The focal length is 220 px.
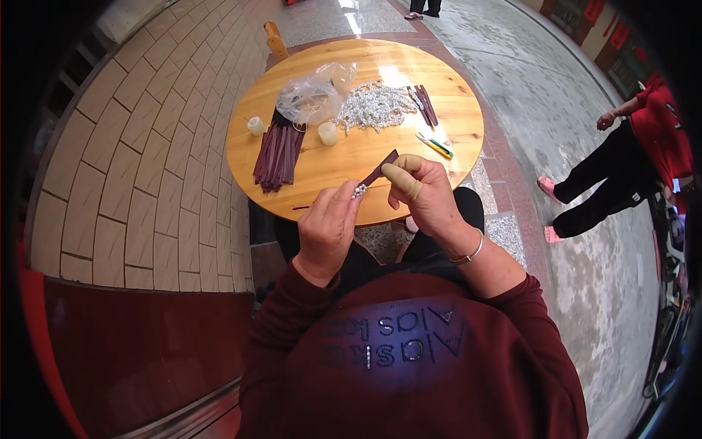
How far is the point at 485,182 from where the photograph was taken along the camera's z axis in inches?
39.41

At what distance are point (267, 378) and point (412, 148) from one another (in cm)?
52.3

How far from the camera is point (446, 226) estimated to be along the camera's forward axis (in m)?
0.242

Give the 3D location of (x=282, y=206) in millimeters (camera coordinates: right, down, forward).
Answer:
(-173, -77, 470)

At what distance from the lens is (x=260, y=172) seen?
0.484m

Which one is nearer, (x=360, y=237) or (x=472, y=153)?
(x=472, y=153)

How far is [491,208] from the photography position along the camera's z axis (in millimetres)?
971

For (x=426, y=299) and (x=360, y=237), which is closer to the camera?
(x=426, y=299)

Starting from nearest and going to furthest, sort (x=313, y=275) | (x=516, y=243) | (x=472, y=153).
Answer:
(x=313, y=275) → (x=472, y=153) → (x=516, y=243)

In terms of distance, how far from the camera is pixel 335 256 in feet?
0.821

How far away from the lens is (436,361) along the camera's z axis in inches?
7.57

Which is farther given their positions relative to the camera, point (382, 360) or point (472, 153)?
point (472, 153)

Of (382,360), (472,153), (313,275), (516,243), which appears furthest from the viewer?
(516,243)

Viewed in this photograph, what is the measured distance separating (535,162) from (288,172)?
1.534 metres

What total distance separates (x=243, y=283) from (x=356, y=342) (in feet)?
2.681

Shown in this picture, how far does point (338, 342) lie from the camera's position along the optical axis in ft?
0.780

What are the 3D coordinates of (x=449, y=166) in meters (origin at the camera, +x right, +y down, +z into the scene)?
(0.204, -0.174, 0.470)

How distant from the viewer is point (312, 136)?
0.503 m

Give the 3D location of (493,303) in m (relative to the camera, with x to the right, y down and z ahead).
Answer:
(0.179, 0.083, 0.255)

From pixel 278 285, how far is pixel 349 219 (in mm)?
135

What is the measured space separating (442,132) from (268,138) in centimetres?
44.3

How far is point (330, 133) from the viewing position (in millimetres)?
466

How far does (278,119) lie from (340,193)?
17.09 inches
